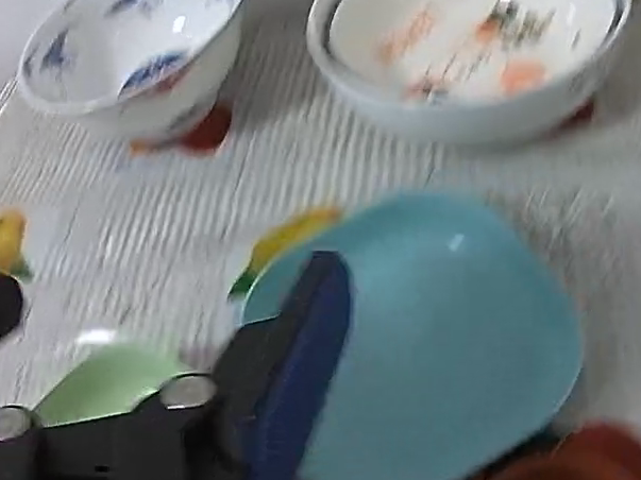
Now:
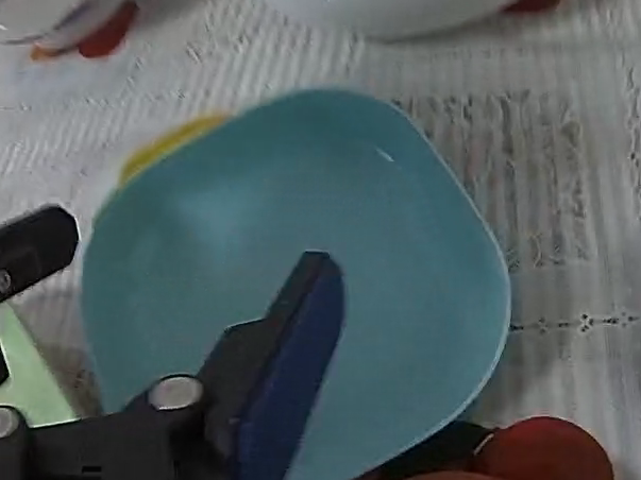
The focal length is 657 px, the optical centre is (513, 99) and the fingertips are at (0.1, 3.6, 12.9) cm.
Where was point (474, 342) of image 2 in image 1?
[554, 373]
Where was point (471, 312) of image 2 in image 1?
[552, 350]
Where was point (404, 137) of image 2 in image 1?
[493, 227]
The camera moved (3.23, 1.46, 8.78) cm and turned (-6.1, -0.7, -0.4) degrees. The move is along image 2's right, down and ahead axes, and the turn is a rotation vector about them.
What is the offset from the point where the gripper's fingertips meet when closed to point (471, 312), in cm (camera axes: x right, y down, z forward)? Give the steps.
Match in image 1: (552, 350)
Lens distortion: significant, but it mostly cancels in the depth
Corrected for the turn = (552, 350) rotated by (6.1, 0.7, 0.4) degrees = (557, 273)
Shift in x = 557 - 471 = 86 px
Pixels from centre = 557 - 513 = 44 px
Depth = (focal length · move right - pixels from centre · move ahead) / shift = (657 · 3.23 - 44 · 8.78) / 86 = (2122.11 - 386.32) / 86 = 1735.79 / 86 = 20.2 cm
Right of the camera ≈ -1.3 cm
Down from the camera ≈ 6.8 cm
Offset = (right, down, depth) - fingertips = (-1.3, 6.8, 20.2) - (0.1, 3.6, 12.9) = (-1.4, 3.2, 7.3) cm
Between the fingers? no
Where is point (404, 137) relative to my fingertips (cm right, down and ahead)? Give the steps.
Match in image 1: (493, 227)
Lens distortion: small
Corrected for the turn = (493, 227) rotated by (6.1, 0.7, 0.4) degrees = (501, 155)
Shift in x = 501 - 404 = 97 px
Pixels from centre = 501 - 513 = -12 px
Depth = (focal length · move right - pixels from centre · move ahead) / shift = (657 · 3.23 - (-12) · 8.78) / 97 = (2122.11 - (-105.36)) / 97 = 2227.47 / 97 = 23.0 cm
Right of the camera = (x - centre x) · depth / focal length = (404 - 513) · 23.0 / 657 = -3.8 cm
Down from the camera = (y - centre y) · depth / focal length = (137 - 99) · 23.0 / 657 = 1.3 cm
Offset = (right, down, depth) - fingertips = (-3.8, 1.3, 23.0) - (0.1, 3.6, 12.9) = (-3.9, -2.3, 10.1) cm
Between the fingers? no
